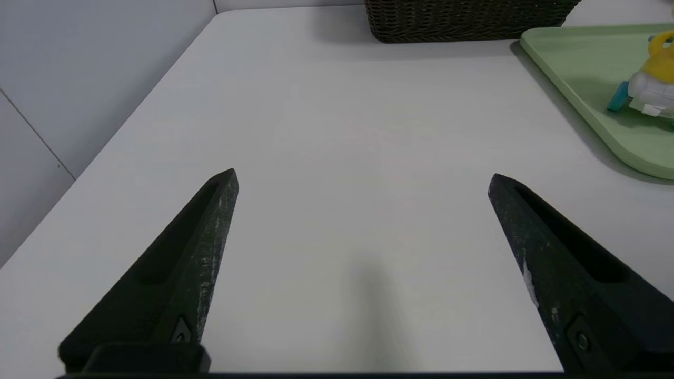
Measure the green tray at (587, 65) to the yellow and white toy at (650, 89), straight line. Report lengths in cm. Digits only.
11.2
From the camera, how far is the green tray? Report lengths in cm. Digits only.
36.3
